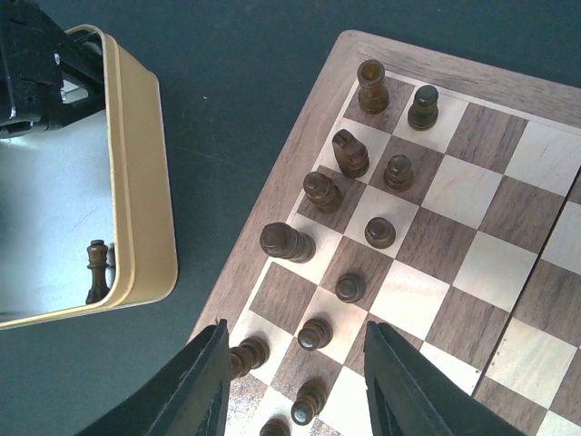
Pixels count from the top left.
### Need depth of pixel (85,274) from the camera. Report lengths in mm. Reply in plain English.
I'd say 266 mm.

### Distance of pixel (301,394) relative to pixel (370,35) in mm? Reply in plain English.
About 202 mm apart.

### Estimate how far from the lens pixel (114,305) is. Report lengths in mm. Reply in plain English.
Its depth is about 200 mm.

### Estimate depth: pixel (301,394). Report lengths in mm. Reply in plain English.
Estimated at 178 mm.

### Checking: how far is pixel (397,97) from my camera right now in mm? Reply in plain English.
Its depth is about 197 mm.

